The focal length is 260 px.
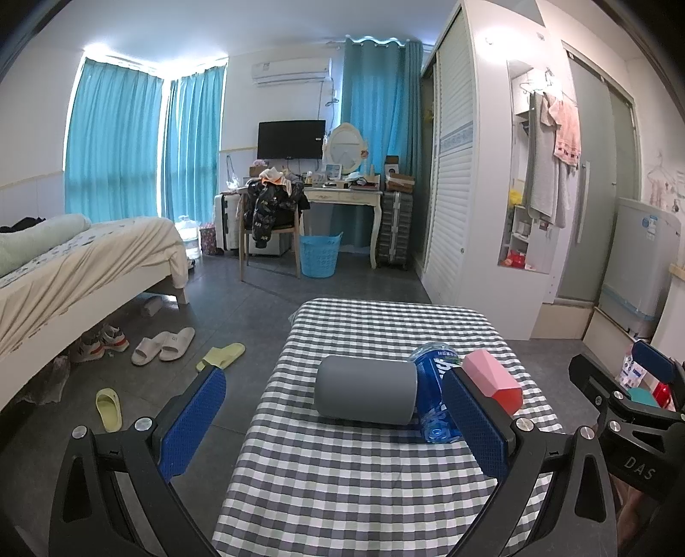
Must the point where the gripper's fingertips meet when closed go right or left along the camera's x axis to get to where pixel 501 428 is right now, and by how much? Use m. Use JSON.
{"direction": "right", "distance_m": 0.052}

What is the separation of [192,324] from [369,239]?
6.161ft

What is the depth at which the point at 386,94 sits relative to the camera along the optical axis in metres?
2.101

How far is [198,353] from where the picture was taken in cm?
111.3

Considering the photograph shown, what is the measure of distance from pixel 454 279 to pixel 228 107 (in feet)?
9.831

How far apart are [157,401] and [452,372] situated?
3.575ft

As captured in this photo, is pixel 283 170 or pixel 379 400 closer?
pixel 379 400

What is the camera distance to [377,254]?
94.36 inches

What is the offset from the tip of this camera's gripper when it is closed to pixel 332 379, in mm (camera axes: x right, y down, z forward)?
(-1, 49, 118)

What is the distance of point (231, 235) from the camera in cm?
251.0

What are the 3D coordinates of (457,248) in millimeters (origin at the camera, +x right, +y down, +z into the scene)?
(665, -242, 1287)

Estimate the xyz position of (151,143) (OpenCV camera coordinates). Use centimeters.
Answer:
(-232.2, -191.2, 235.4)

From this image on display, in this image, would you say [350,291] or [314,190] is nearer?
[350,291]

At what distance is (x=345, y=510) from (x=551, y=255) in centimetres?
155.9

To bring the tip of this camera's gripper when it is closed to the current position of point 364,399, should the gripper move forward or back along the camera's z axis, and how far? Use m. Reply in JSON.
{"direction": "forward", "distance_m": 0.108}

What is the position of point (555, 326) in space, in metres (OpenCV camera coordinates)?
(1.440, 0.211, 1.245)

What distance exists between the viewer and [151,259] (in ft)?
3.852

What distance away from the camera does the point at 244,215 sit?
1.722 meters

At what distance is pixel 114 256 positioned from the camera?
90.7 centimetres

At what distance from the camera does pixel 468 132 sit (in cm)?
107.1

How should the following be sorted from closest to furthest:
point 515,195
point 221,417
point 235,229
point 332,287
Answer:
point 221,417 < point 515,195 < point 332,287 < point 235,229

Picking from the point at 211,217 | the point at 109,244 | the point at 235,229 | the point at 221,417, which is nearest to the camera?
the point at 221,417

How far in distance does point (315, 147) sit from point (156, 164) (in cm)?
215.5

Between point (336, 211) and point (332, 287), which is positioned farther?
point (336, 211)

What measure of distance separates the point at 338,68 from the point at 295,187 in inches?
67.53

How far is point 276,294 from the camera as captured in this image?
5.801 feet

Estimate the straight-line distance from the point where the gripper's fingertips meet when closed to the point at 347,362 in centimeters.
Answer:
13.9
